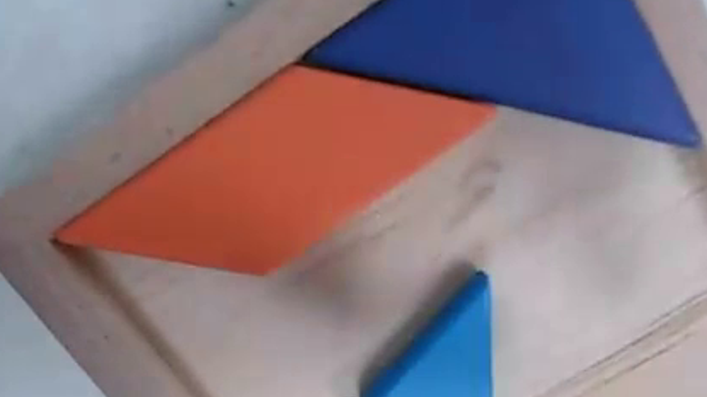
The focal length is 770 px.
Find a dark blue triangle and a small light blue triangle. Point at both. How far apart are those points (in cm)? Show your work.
Dark blue triangle: pixel (523, 24), depth ≈ 13.0 cm
Small light blue triangle: pixel (447, 391), depth ≈ 14.8 cm
Difference in the image plane ≈ 6.4 cm
Depth difference = 14.8 − 13.0 = 1.8 cm
Distance = √(difference in the image plane² + depth difference²) = √(6.4² + 1.8²) = 6.6 cm
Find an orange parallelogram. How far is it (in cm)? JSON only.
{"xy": [276, 169], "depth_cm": 13.2}
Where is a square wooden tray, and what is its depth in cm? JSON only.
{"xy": [46, 263], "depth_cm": 13.5}
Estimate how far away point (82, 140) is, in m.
0.130
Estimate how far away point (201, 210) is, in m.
0.133
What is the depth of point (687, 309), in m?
0.156
